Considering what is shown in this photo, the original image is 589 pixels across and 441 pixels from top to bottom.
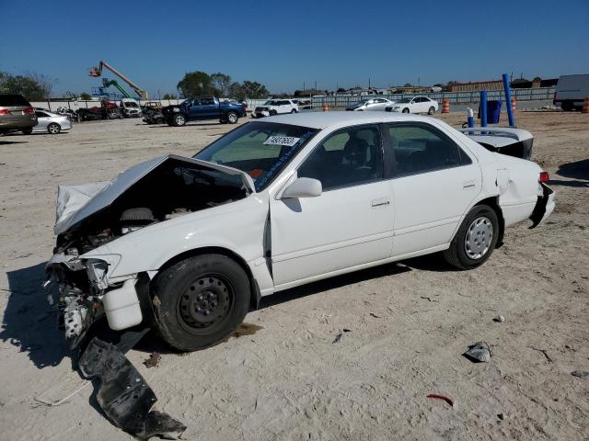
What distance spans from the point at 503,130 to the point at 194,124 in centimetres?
2795

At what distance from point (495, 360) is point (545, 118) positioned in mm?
25987

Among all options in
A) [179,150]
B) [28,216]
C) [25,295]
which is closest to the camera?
[25,295]

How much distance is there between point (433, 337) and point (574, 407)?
0.99 metres

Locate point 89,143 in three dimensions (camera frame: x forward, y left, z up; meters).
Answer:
(18.70, 8.28, 3.11)

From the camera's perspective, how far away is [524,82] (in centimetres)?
7294

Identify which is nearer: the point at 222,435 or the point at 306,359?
the point at 222,435

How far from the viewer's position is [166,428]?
251 cm

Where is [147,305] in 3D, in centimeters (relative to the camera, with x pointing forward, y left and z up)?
(299, 95, -55)

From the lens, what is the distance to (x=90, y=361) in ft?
9.73

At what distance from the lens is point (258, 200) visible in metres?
3.34

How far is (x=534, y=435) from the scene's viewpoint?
242cm

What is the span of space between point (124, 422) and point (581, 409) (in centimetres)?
256

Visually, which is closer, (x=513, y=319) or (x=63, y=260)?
(x=63, y=260)

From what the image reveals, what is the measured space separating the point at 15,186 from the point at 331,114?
824 centimetres

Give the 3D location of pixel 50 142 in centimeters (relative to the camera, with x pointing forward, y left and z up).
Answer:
(1973, 1043, 332)

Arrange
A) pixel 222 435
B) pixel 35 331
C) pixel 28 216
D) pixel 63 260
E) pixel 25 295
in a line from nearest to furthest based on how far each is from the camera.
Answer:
1. pixel 222 435
2. pixel 63 260
3. pixel 35 331
4. pixel 25 295
5. pixel 28 216

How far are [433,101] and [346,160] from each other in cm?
3382

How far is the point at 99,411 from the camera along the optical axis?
8.87 ft

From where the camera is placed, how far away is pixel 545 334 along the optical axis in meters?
3.40

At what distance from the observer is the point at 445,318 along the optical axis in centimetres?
370

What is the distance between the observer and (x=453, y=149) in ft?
14.1
